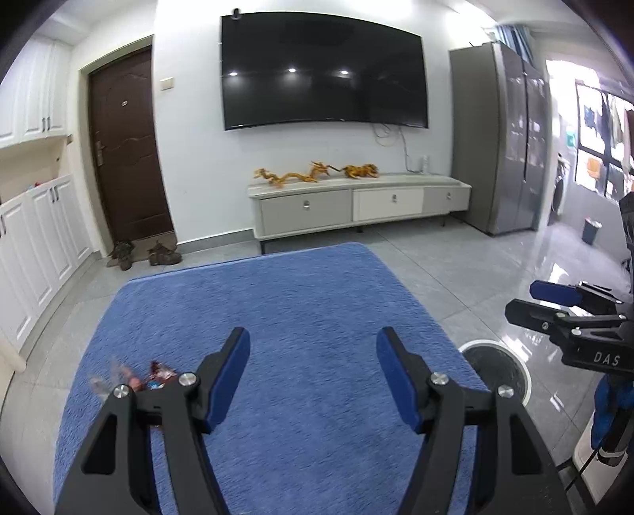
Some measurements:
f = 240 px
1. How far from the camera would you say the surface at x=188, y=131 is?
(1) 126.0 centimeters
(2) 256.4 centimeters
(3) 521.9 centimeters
1
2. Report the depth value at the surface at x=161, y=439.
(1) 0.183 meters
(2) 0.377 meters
1
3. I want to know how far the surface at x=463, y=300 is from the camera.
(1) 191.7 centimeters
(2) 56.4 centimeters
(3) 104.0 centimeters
3
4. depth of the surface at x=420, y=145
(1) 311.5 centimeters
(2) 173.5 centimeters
2
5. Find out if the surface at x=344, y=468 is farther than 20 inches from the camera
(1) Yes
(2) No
2
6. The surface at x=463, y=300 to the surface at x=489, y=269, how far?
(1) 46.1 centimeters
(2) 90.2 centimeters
1
